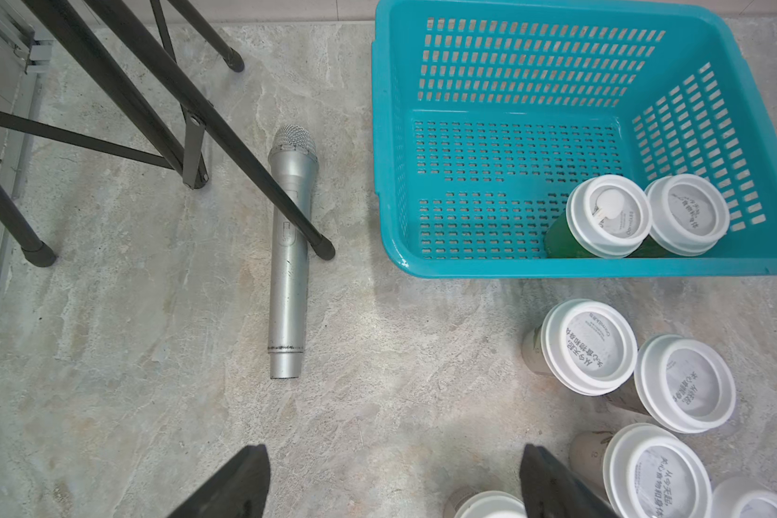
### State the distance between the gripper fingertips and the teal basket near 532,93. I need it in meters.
The teal basket lies roughly 0.400 m from the fingertips.

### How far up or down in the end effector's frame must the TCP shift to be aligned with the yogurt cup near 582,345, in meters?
For the arm to point straight at the yogurt cup near 582,345, its up/down shift in the gripper frame is 0.074 m down.

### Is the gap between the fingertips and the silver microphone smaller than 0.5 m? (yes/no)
Yes

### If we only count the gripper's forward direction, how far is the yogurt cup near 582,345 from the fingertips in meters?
In the pointing direction, the distance still to close between the jaws and the yogurt cup near 582,345 is 0.141 m.

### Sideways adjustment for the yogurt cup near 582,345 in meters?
The side offset from the fingertips to the yogurt cup near 582,345 works out to 0.150 m right.

